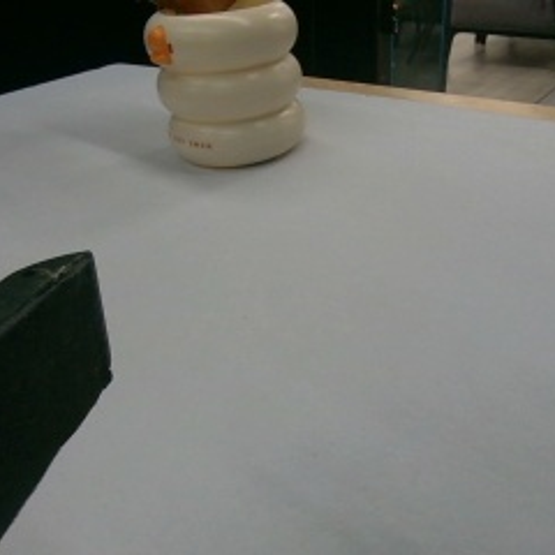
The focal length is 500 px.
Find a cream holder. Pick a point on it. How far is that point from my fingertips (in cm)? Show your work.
Where the fingertips would meet: pixel (358, 306), depth ≈ 11.2 cm
Cream holder: pixel (227, 82), depth ≈ 32.5 cm
Forward = object depth - fingertip depth = 32.5 - 11.2 = 21.3 cm
Right of the fingertips ≈ -6.7 cm
Down from the fingertips ≈ -13.3 cm
Distance = sqrt(forward^2 + right^2 + down^2) = sqrt(21.3^2 + (-6.7)^2 + (-13.3)^2) = 26.0 cm
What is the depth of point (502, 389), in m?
0.181
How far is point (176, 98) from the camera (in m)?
0.334
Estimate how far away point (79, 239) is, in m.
0.294
